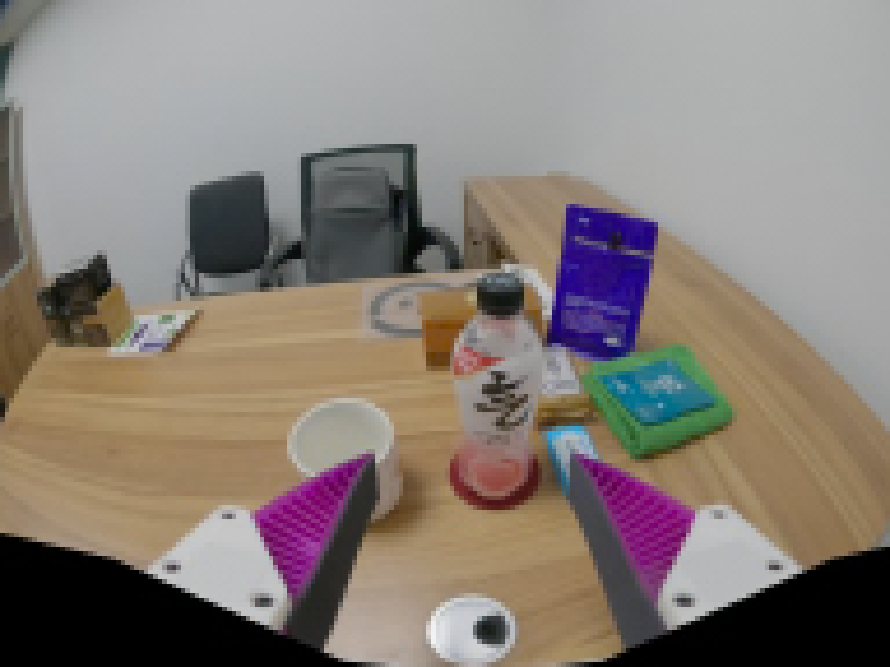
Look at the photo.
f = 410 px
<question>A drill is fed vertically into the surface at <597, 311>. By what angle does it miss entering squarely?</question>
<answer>77°</answer>
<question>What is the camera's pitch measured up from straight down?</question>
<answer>55°</answer>
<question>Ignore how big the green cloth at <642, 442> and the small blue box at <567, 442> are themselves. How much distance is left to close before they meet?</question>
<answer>35 mm</answer>
